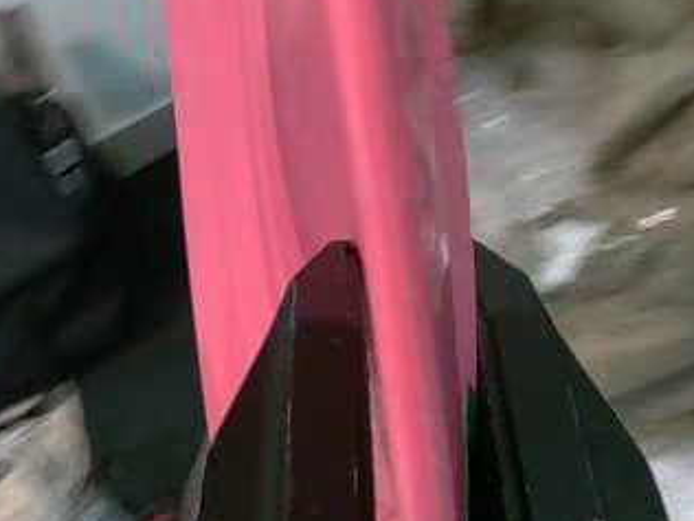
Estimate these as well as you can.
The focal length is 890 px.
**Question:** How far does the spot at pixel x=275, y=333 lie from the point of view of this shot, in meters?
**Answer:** About 0.081 meters.

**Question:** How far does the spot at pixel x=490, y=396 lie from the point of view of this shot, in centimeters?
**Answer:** About 7.7 centimeters.

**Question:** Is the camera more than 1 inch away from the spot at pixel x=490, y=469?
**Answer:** Yep.

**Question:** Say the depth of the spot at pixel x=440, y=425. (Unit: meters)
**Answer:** About 0.077 meters.

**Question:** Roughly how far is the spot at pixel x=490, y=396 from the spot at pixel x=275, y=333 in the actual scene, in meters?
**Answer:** About 0.019 meters.

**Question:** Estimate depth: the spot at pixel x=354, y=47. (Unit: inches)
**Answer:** About 2.8 inches.

